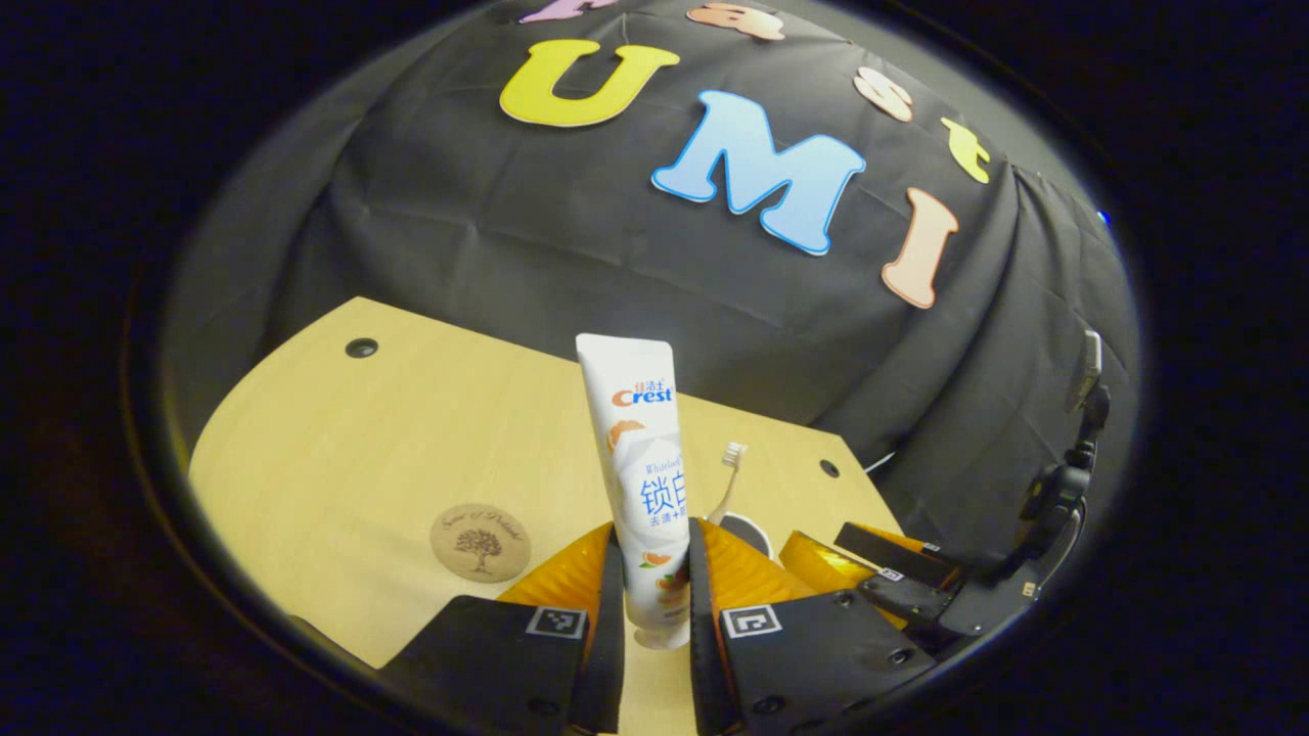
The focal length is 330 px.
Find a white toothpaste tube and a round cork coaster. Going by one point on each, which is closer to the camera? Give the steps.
White toothpaste tube: pixel (625, 364), depth ≈ 10.3 cm
Round cork coaster: pixel (479, 535), depth ≈ 26.0 cm
Comparison: 10.3 < 26.0
Closer: white toothpaste tube
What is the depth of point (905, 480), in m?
0.798
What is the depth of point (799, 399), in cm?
76.1
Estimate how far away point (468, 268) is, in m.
0.565
